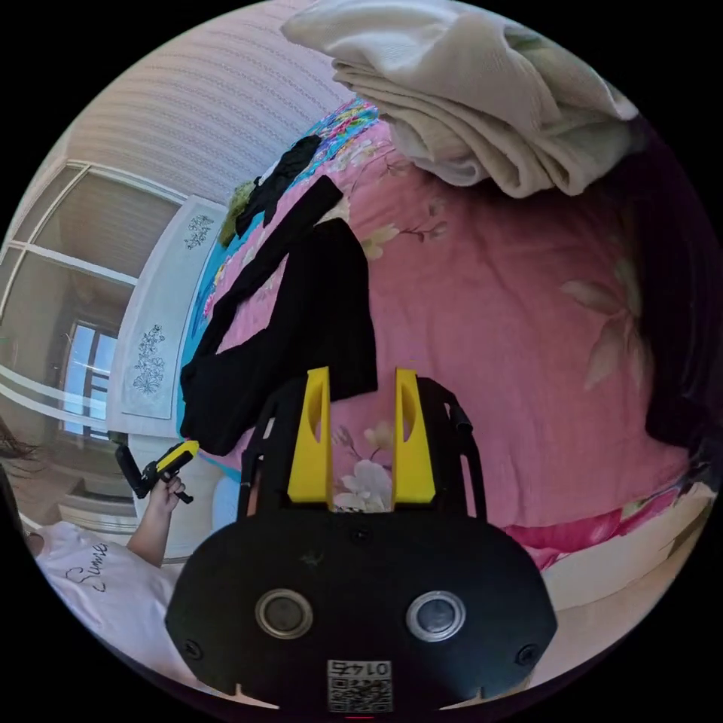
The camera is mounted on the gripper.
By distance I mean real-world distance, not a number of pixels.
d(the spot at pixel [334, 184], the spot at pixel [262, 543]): 512 millimetres
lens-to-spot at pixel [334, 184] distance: 330 millimetres
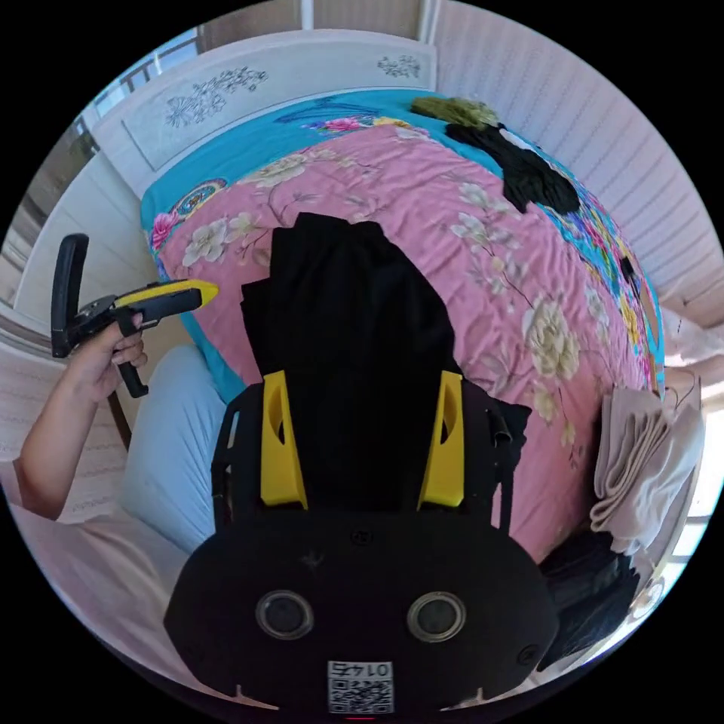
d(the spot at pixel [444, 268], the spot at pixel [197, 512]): 575 millimetres
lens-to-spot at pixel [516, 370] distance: 296 millimetres
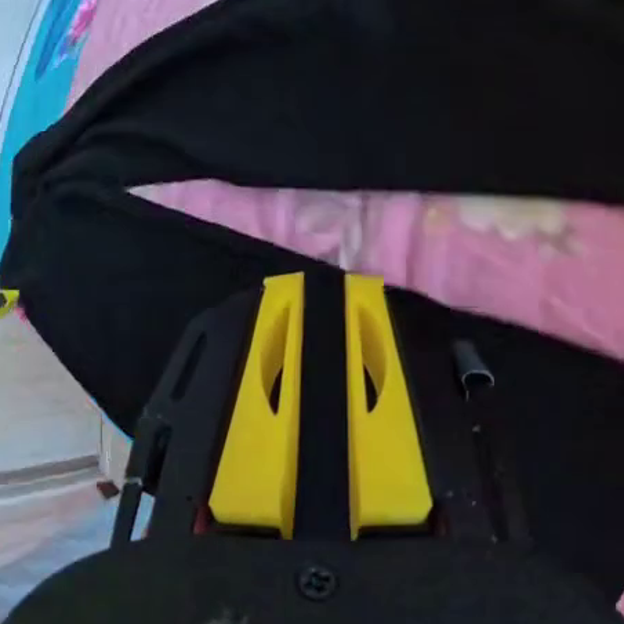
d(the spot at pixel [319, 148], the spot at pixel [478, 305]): 151 millimetres
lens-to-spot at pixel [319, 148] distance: 255 millimetres
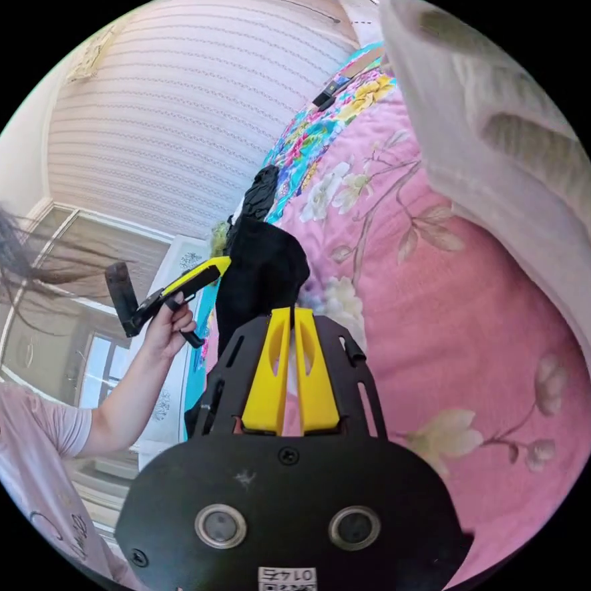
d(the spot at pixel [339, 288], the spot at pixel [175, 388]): 1356 millimetres
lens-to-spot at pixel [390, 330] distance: 146 millimetres
